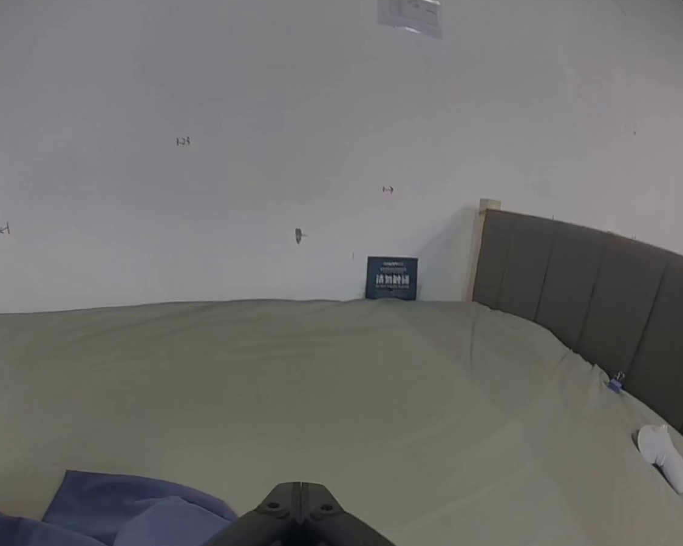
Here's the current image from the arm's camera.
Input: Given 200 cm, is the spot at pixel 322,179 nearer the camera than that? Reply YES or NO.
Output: YES.
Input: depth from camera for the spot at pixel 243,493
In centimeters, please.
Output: 30 cm.
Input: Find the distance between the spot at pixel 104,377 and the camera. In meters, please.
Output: 0.48 m.
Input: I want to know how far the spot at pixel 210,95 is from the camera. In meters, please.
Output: 0.87 m.
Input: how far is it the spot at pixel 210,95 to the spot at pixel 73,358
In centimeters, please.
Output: 78 cm.
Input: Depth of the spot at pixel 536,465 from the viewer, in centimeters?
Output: 36 cm.
